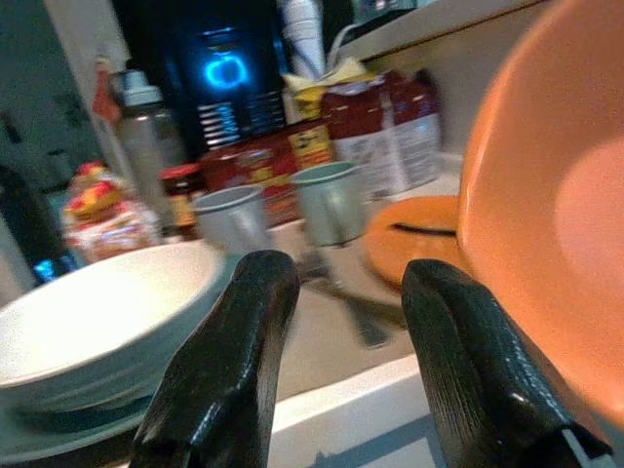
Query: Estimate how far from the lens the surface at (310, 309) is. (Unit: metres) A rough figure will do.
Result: It's about 0.33 metres away.
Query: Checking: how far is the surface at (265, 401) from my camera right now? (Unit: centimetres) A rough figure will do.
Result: I'd say 7 centimetres.
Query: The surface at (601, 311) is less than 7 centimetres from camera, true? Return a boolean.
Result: False
